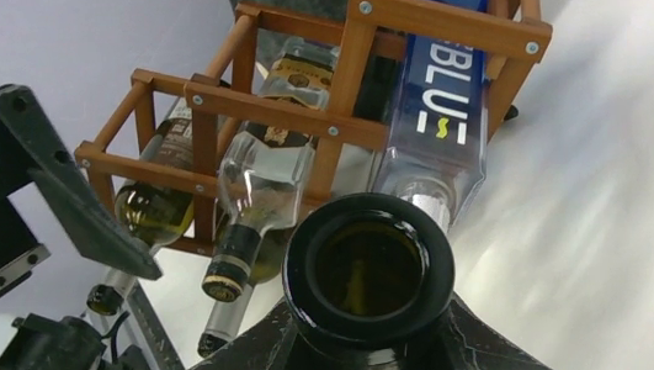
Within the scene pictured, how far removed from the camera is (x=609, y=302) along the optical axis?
340mm

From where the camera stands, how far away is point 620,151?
42.2cm

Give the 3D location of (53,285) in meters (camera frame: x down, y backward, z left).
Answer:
(0.153, -0.832, 0.410)

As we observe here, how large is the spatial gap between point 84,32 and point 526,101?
59.0cm

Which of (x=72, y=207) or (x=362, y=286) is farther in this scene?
(x=72, y=207)

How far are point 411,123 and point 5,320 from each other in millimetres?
447

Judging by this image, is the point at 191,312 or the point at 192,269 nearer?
the point at 191,312

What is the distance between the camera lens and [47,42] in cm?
75.0

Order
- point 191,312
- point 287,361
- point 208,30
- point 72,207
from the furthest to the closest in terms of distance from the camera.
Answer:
1. point 208,30
2. point 191,312
3. point 72,207
4. point 287,361

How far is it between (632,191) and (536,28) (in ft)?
0.532

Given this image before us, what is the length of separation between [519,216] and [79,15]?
63.6 cm

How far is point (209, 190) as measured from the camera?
1.607 ft

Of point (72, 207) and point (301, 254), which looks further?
point (72, 207)

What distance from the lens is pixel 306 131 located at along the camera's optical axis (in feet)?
1.357

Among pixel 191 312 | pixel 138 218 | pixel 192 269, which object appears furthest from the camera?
pixel 192 269

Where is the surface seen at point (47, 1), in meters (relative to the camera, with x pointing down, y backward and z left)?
(-0.233, -0.738, 0.357)

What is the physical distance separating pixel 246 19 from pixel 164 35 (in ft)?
1.251

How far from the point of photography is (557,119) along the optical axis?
49.3 cm

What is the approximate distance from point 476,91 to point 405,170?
0.276 feet

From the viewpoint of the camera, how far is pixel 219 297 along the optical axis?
376 millimetres

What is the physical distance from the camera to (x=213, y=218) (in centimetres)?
53.9

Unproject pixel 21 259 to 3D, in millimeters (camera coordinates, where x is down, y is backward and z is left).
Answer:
(42, -311, 170)

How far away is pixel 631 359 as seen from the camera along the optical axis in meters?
0.307
